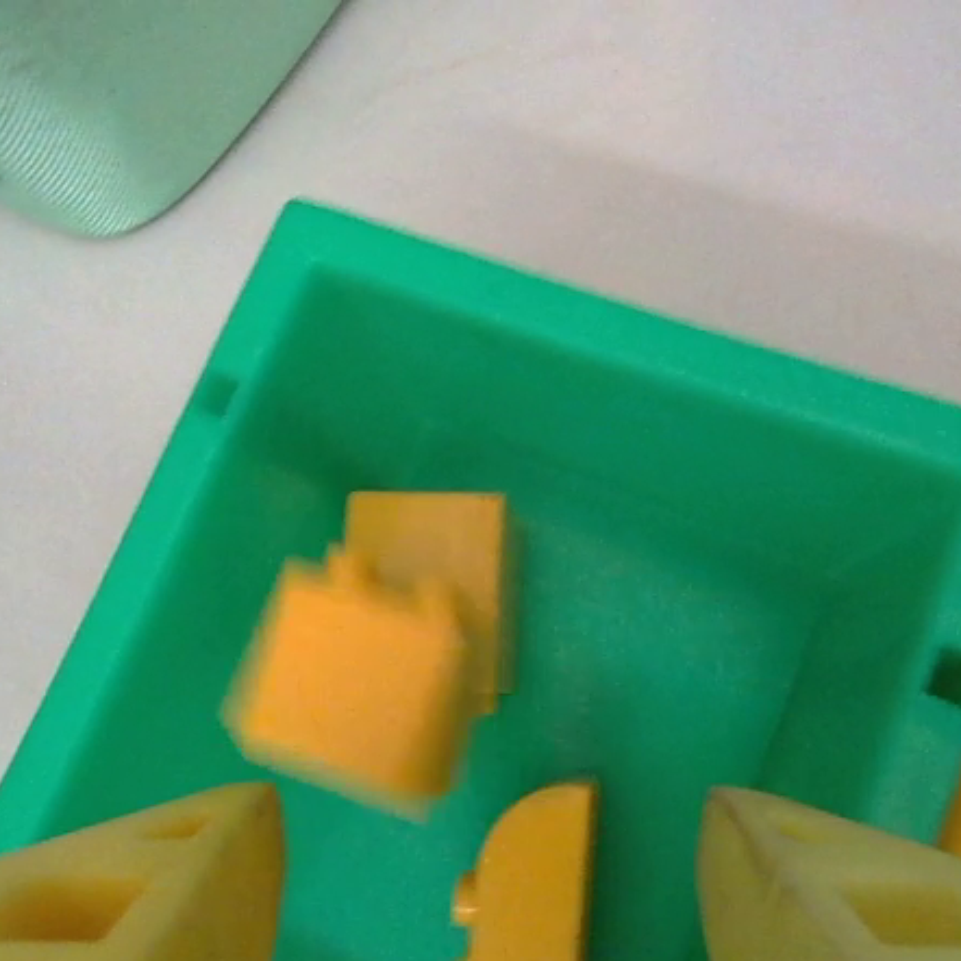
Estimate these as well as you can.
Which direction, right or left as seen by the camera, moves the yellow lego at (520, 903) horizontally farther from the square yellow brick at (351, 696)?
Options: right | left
right
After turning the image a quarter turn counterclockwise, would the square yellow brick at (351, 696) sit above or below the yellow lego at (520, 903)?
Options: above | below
below
